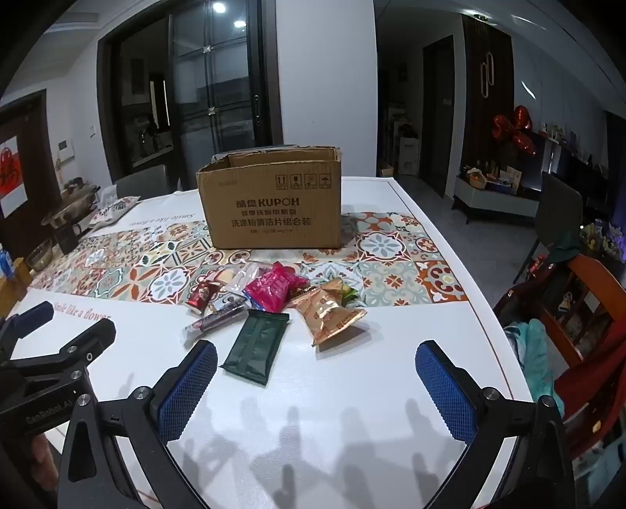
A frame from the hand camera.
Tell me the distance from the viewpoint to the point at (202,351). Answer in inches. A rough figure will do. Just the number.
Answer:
4
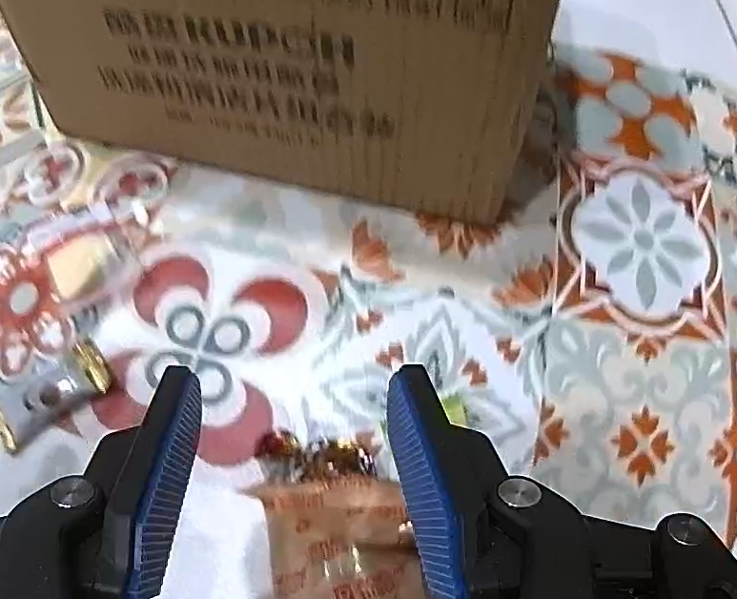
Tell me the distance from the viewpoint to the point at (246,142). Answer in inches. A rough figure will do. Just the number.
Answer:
10
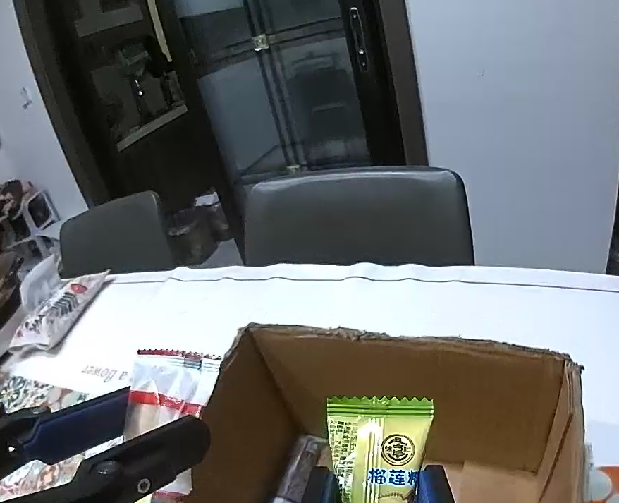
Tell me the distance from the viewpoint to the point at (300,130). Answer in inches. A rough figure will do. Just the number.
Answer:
59
